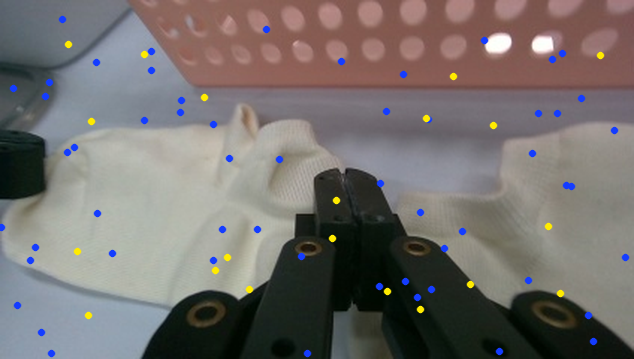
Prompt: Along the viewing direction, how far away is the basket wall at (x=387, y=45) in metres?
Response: 0.125

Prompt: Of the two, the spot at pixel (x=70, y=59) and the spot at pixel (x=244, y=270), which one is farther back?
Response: spot at pixel (x=70, y=59)

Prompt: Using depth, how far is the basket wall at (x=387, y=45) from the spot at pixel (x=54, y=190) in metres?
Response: 0.155

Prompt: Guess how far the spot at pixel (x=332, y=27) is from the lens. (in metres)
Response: 0.124

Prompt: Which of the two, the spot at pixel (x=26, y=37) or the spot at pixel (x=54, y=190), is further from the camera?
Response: spot at pixel (x=26, y=37)

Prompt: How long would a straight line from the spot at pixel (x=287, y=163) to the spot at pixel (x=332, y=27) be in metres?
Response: 0.058

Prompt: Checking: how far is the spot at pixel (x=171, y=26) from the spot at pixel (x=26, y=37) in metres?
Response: 0.135

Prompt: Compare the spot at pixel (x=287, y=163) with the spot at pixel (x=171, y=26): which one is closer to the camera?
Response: spot at pixel (x=287, y=163)

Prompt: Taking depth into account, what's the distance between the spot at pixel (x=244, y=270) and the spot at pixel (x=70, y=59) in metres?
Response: 0.225

